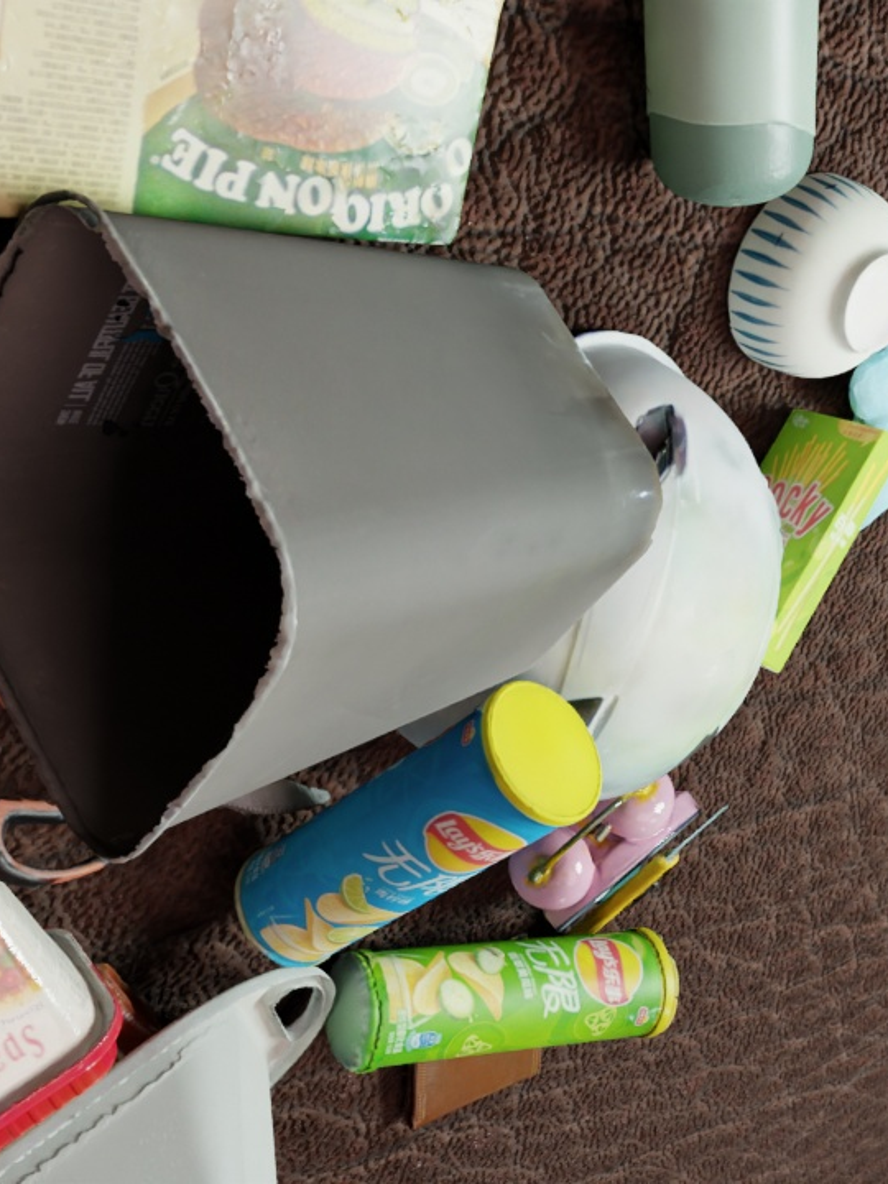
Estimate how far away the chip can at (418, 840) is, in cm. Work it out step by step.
Edges: (237, 916), (587, 727)
Physical size across the line of sight ≈ 19.8 cm
Apparent size = √((587 - 237)² + (916 - 727)²) = 398 px
Focal length ≈ 1510 px
Depth = focal length × physical size / apparent size = 1510 × 19.8 / 398 = 75.1 cm
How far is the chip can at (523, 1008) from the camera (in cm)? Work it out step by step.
Edges: (327, 1017), (679, 988)
Physical size across the line of sight ≈ 21.9 cm
Apparent size = √((679 - 327)² + (1017 - 988)²) = 353 px
Depth = focal length × physical size / apparent size = 1510 × 21.9 / 353 = 93.7 cm
